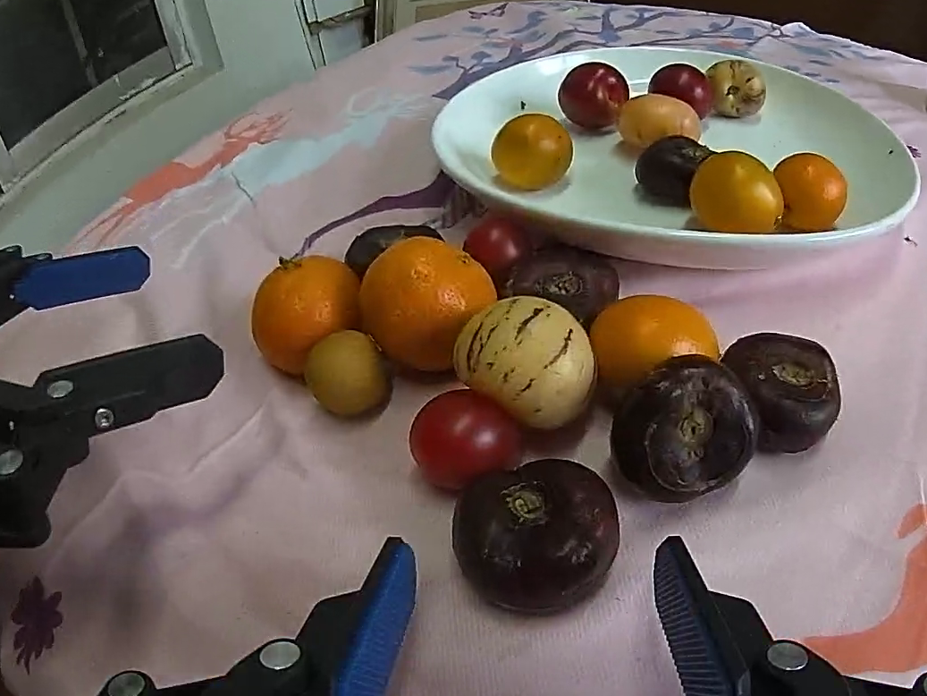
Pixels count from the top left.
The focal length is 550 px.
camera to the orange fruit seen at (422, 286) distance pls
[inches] 6.5in
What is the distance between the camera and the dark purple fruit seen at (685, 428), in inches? 5.3in
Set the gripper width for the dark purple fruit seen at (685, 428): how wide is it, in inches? 1.5in
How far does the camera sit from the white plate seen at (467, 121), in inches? 11.1in
